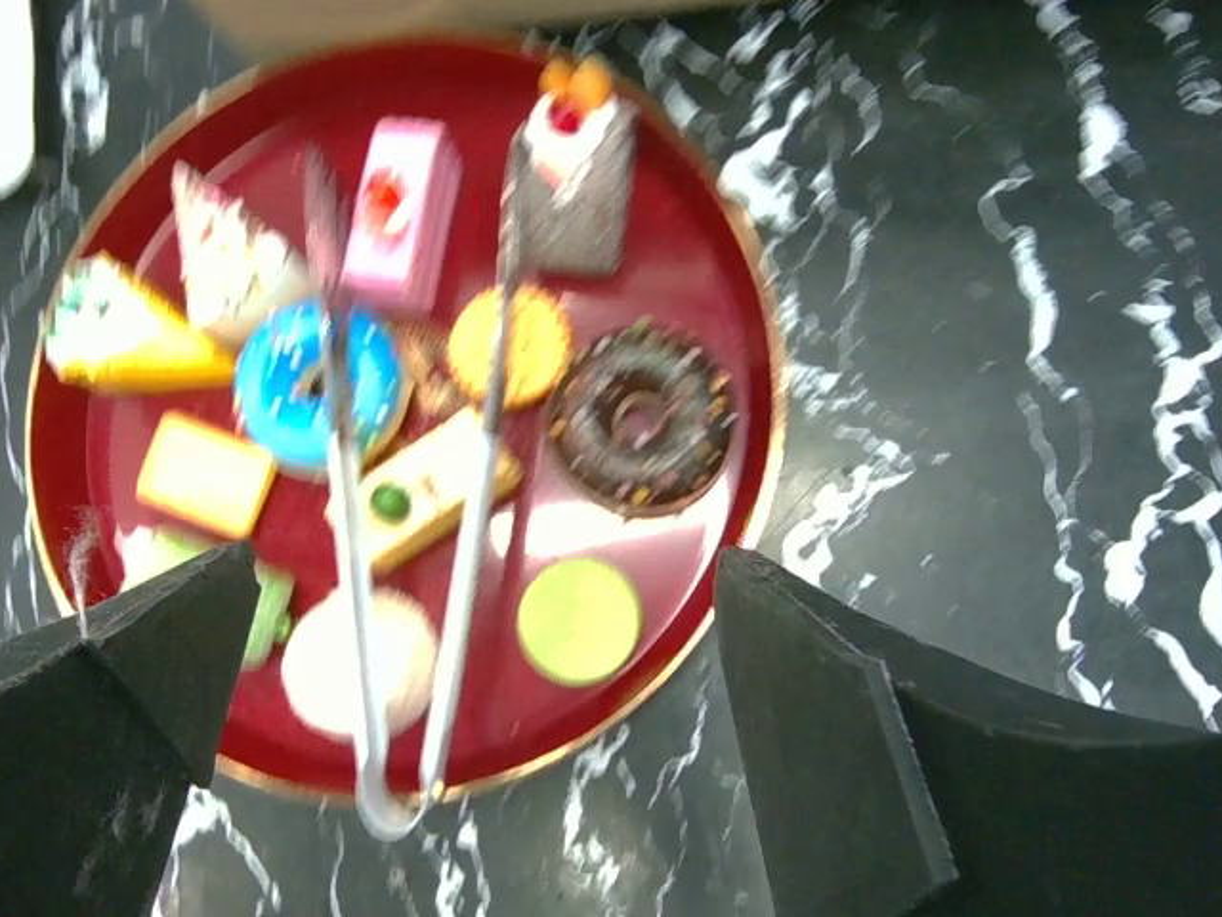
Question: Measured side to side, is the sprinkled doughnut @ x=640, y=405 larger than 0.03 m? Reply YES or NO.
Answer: YES

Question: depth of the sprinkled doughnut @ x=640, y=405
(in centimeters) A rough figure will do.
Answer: around 30 cm

